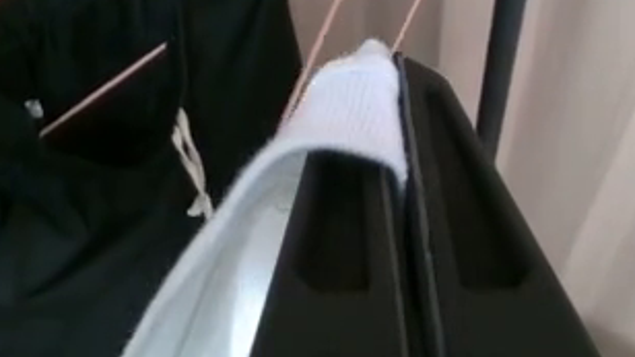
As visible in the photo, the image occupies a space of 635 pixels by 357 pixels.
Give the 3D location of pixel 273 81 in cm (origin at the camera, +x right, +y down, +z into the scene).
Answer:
(-4.3, -9.6, 66.2)

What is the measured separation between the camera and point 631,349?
1332 mm

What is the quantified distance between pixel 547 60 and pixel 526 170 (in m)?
0.216

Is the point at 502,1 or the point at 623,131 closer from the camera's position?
the point at 502,1

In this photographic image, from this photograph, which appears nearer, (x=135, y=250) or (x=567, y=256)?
(x=135, y=250)

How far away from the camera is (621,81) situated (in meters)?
0.795

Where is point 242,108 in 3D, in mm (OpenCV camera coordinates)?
(-72, -68, 652)

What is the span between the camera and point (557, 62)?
80.4cm

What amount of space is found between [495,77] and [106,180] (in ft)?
1.101

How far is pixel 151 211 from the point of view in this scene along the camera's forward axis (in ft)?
2.093

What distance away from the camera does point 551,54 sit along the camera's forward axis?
0.794 metres

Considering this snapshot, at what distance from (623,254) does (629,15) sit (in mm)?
500

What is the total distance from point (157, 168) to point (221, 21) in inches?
5.66

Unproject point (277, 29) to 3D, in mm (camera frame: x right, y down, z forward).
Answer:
(-37, -140, 628)

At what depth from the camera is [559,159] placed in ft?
3.062

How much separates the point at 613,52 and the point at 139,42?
0.537 metres

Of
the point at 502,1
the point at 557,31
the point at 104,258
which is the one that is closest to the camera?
the point at 502,1

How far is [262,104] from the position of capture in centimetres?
66.7

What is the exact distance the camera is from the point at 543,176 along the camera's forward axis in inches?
38.25

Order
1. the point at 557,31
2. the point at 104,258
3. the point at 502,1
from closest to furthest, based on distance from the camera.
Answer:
the point at 502,1 → the point at 104,258 → the point at 557,31

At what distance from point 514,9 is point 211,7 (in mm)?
268

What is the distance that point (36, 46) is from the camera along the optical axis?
529 mm

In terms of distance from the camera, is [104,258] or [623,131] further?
[623,131]
